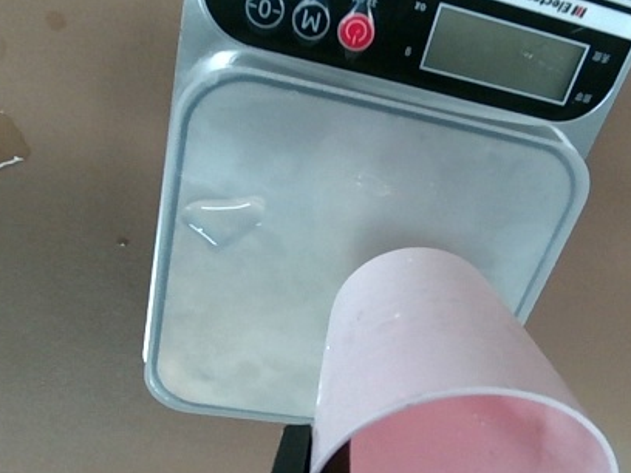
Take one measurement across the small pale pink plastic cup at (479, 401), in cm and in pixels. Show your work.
Physical size ≈ 8.7 cm
Opposite edges: (323, 358), (603, 436)
Size in pixels = sqrt((603 - 323)^2 + (436 - 358)^2) = 291 px
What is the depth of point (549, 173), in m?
0.216
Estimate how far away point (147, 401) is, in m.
0.297
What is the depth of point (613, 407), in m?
0.334
